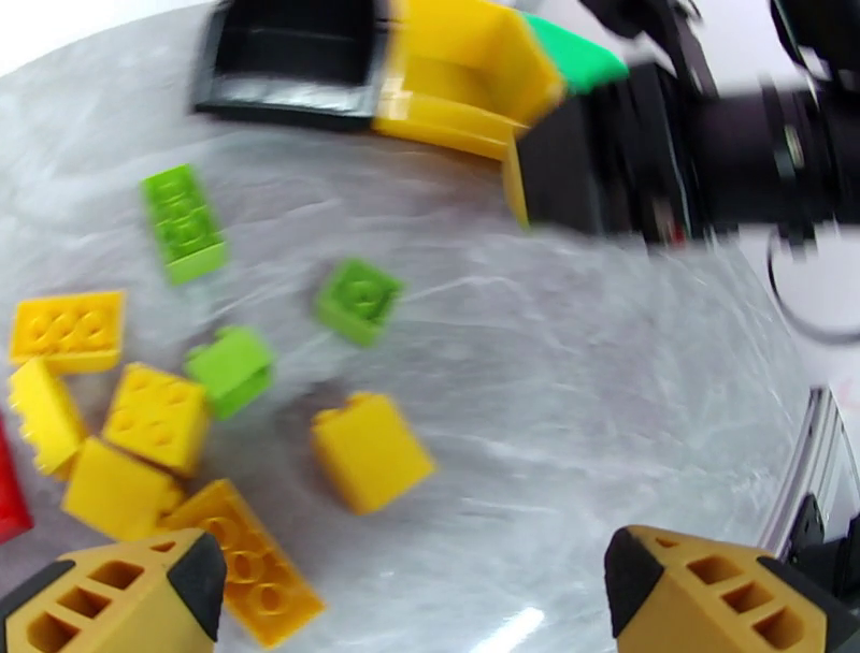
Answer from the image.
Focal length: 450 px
Question: Which side edge of the image is the yellow lego at 369,452 not nearer to than the yellow brick at 156,420, left or right?
[1] left [2] right
Answer: [1]

Question: When the wrist drifts right in the image from above the green brick at 186,228, is it going away from or toward the yellow lego at 369,452?
[1] away from [2] toward
Answer: [2]

